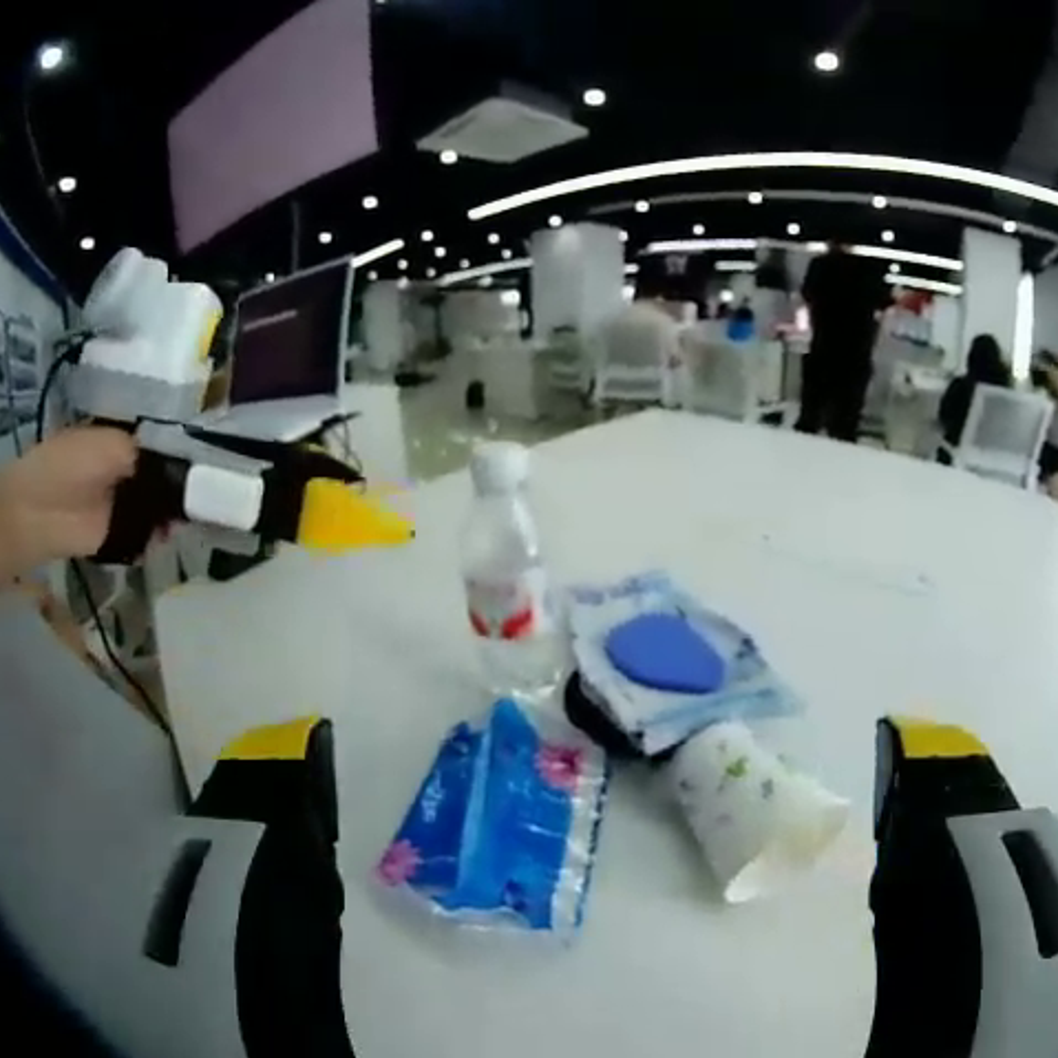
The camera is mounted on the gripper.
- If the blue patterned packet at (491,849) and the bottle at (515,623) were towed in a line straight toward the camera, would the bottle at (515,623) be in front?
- no
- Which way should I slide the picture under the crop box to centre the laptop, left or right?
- right
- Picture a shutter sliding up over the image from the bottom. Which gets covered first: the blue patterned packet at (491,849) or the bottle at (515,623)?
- the blue patterned packet
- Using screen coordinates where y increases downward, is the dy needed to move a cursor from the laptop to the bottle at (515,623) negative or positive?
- positive
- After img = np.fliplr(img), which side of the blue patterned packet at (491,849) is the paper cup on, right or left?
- left
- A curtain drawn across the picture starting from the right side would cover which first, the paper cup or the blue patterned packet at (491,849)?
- the paper cup
